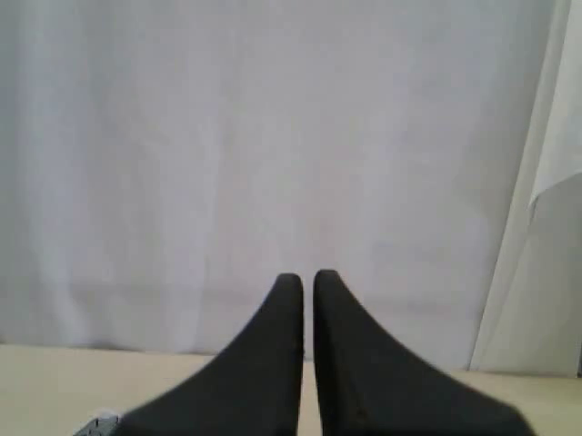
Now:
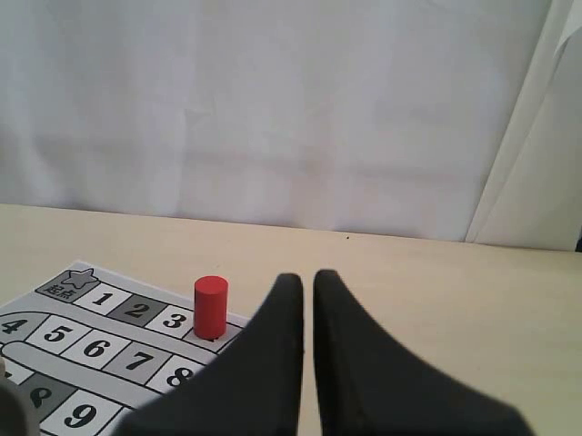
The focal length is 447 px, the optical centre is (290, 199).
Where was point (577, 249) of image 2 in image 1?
[578, 375]
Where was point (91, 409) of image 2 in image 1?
out of view
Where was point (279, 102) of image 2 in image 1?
[287, 247]
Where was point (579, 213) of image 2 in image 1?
[574, 341]
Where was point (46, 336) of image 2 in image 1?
out of view
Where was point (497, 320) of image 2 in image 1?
out of view
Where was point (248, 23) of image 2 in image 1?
[259, 184]
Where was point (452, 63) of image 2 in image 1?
[438, 211]
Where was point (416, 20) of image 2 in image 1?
[404, 178]
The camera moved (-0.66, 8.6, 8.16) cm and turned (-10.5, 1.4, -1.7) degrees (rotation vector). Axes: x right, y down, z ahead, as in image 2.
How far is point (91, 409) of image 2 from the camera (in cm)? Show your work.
Match in image 1: out of view, so can't triangulate
Estimated depth ≈ 36.9 cm
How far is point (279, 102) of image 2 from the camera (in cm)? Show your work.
Match in image 1: (287, 247)
Lens distortion: small
With the camera's turn undone = (287, 247) rotated by (10.5, -1.4, 1.7) degrees = (276, 165)
Parallax in y = 165 - 102 = 63 px
Pixels from centre = 165 - 199 = -34 px
Depth = (focal length · move down - pixels from centre · move ahead) / parallax = (447 · 8.6 - (-34) · 8.16) / 63 = (3844.2 - (-277.44)) / 63 = 4121.64 / 63 = 65.4 cm
